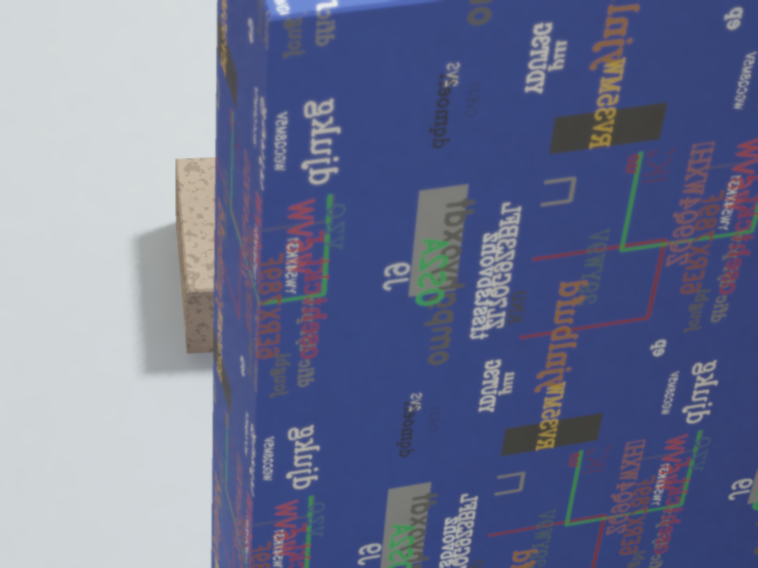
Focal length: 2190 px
Point (x=399, y=11) has a depth from the camera of 47.4 cm.
Point (x=253, y=45) has a depth from the camera of 48.8 cm.
Point (x=447, y=164) has a depth from the camera of 51.2 cm.
Point (x=346, y=558) has a depth from the camera of 61.4 cm.
Point (x=180, y=447) has a depth from the camera of 75.7 cm.
